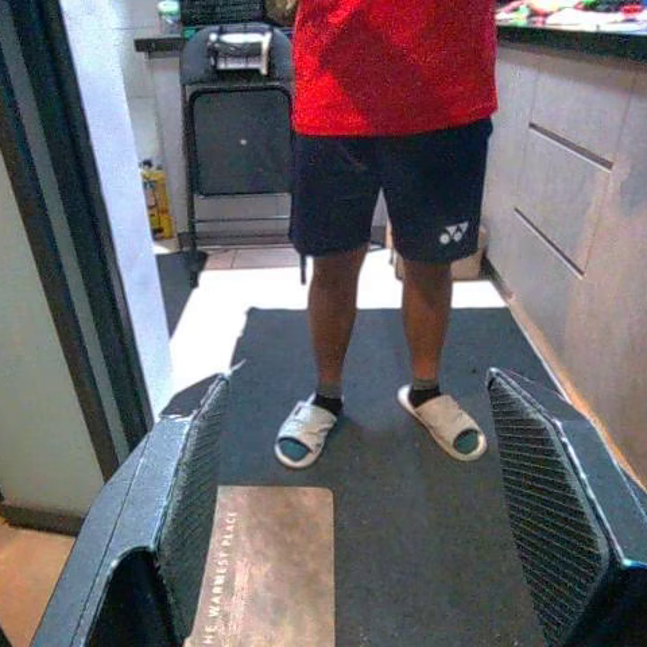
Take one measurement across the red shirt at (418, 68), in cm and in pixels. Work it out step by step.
Physical size: about 32.8 cm
Endpoints: (295, 68), (494, 68)
Size in the image = 494 - 295 = 199 px
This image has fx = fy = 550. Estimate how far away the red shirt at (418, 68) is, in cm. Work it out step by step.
Depth = focal length * physical size / size in the image = 550 * 32.8 / 199 = 90.7 cm
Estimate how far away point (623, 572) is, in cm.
6.6
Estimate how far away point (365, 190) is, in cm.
99.9
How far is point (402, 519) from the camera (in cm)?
108.2
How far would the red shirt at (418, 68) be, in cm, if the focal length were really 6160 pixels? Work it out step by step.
Depth = focal length * physical size / size in the image = 6160 * 32.8 / 199 = 1015.3 cm
